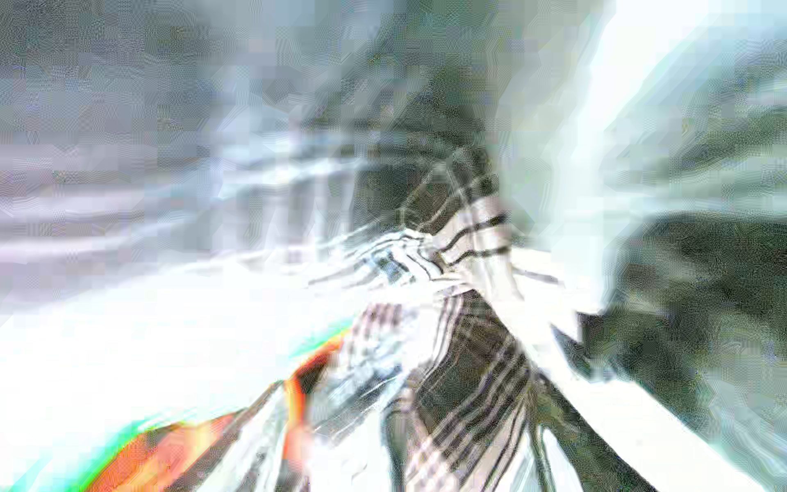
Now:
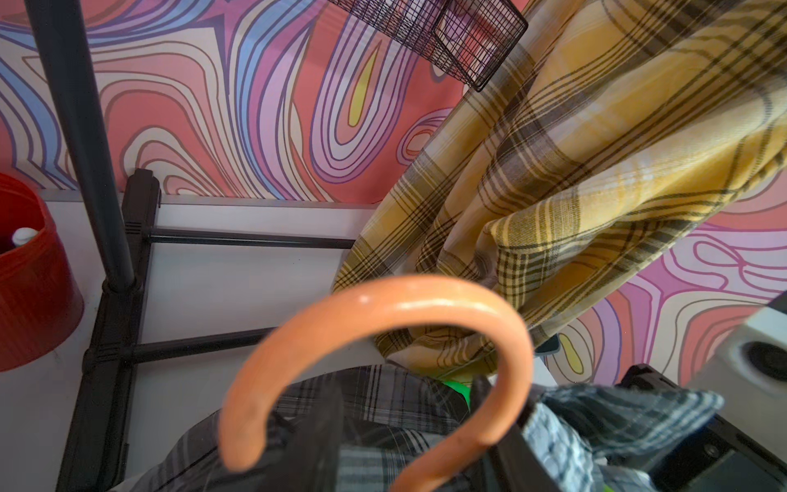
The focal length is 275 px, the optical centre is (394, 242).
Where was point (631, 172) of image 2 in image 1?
out of view
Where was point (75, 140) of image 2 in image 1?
out of view
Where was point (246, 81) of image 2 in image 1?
out of view
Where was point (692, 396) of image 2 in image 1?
moved
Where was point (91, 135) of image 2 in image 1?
out of view
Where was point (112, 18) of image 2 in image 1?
out of view
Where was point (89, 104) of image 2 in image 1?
out of view
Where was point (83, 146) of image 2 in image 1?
out of view
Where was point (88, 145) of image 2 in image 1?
out of view
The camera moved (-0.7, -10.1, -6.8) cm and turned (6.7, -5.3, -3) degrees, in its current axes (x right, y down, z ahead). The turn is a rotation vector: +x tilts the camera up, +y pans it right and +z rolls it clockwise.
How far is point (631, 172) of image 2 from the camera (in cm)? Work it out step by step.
Same point in image 1: out of view, so can't triangulate
Depth ≈ 20.6 cm
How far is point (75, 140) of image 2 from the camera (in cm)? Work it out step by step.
Same point in image 1: out of view, so can't triangulate
Depth ≈ 19.5 cm
